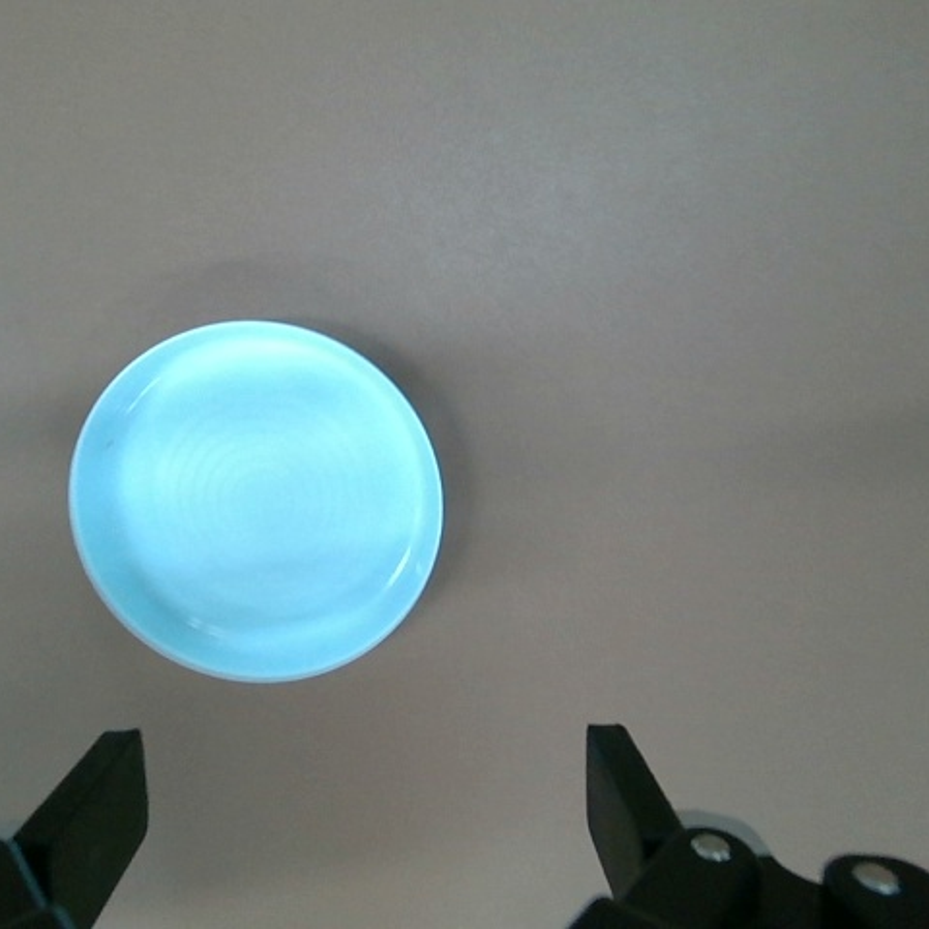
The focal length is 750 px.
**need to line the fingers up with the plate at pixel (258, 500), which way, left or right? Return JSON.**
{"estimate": "left"}

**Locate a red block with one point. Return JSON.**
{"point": null}

